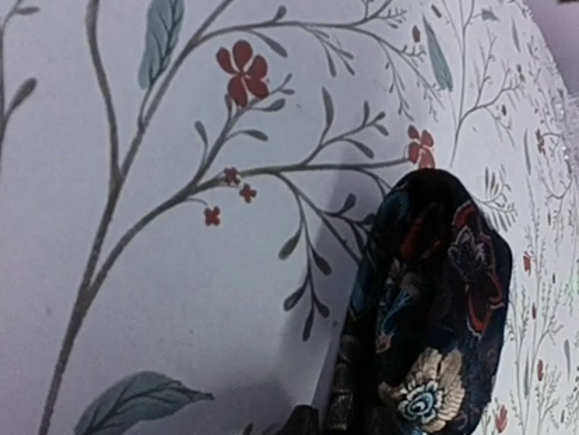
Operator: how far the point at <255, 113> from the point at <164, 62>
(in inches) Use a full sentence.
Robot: Measured point to point, the point at <255, 113> and the point at <164, 62> are 1.0 inches apart.
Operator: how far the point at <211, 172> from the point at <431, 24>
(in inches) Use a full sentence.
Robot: Measured point to point, the point at <211, 172> and the point at <431, 24> are 5.3 inches apart.
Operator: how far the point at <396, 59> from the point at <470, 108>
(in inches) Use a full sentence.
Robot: Measured point to point, the point at <396, 59> and the point at <470, 108> are 2.3 inches apart.
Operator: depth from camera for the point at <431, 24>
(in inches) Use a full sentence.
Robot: Seen from the camera, the point at <431, 24> lies at a depth of 7.1 inches.
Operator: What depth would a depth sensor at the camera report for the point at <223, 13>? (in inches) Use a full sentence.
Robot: The point at <223, 13> appears at a camera distance of 4.0 inches.
